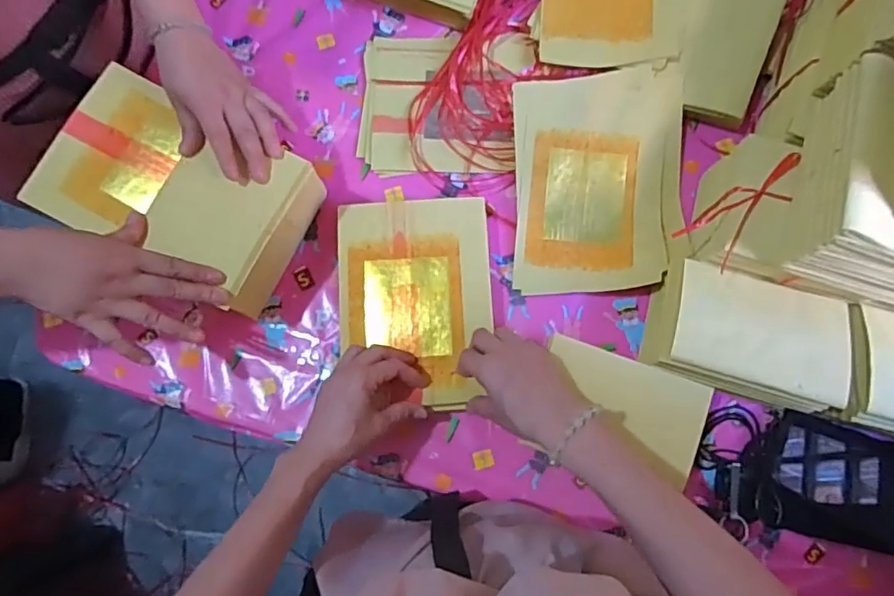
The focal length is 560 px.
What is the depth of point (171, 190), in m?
0.533
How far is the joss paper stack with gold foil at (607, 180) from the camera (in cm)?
63.6
